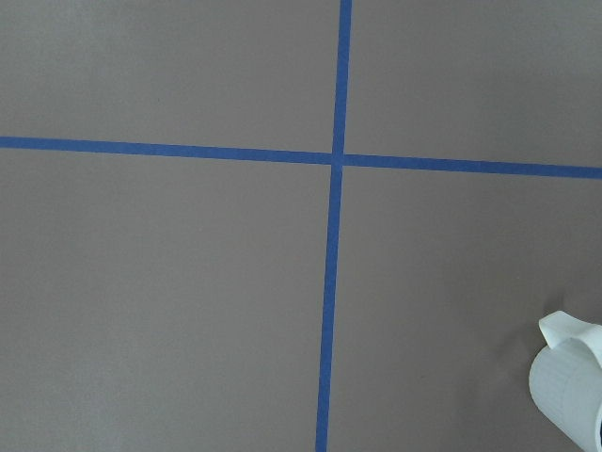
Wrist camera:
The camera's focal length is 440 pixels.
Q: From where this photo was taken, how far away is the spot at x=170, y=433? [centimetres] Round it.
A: 38 cm
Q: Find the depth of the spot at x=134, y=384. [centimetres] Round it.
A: 38 cm
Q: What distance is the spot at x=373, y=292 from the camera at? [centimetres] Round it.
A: 38 cm
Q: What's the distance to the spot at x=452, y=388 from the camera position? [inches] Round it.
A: 15 in
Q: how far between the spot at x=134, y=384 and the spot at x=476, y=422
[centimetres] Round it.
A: 30 cm
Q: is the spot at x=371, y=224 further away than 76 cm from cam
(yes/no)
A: no
